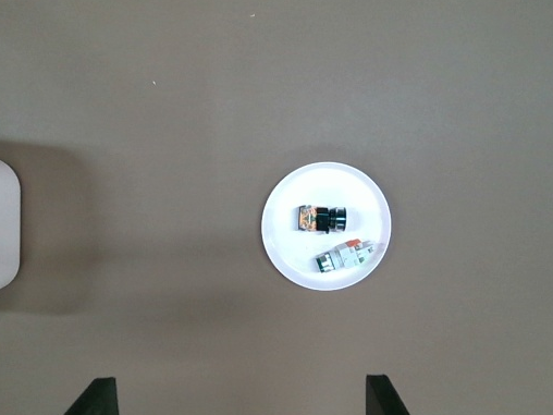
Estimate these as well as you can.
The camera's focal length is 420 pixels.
The picture puts the point at (208, 59) at a depth of 60.6 centimeters.
From the point at (421, 62) to the point at (419, 310) it is 36.0 centimeters.
The z-distance from the camera to the point at (419, 310) is 63.0 centimeters.
